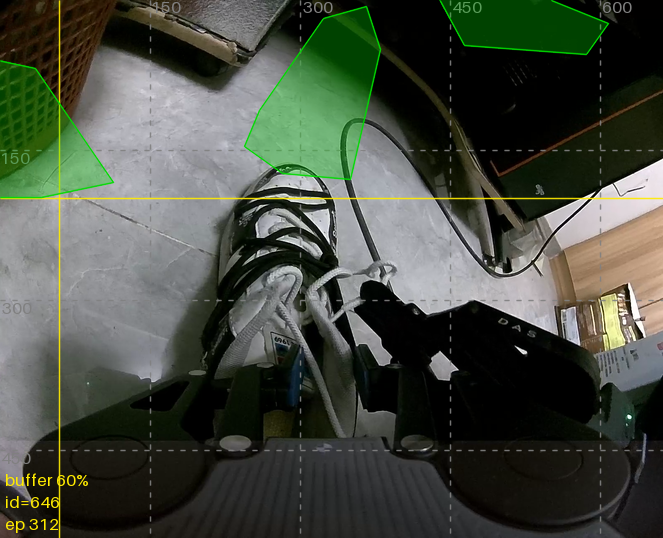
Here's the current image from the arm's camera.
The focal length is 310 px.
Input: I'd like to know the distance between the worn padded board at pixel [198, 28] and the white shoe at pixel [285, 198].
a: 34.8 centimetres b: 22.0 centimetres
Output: b
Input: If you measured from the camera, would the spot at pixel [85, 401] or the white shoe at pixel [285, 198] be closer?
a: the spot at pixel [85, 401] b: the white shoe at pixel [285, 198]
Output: a
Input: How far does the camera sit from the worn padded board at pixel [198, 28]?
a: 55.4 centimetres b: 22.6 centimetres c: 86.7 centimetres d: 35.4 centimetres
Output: b
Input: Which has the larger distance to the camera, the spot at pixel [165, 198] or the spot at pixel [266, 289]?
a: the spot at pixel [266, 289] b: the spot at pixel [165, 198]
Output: b
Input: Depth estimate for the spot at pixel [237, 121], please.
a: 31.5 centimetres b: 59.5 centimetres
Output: a
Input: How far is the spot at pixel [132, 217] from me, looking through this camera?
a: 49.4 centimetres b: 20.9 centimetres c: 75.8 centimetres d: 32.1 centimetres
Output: b
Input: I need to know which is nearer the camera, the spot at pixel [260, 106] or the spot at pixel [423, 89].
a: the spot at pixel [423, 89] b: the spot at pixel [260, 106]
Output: b
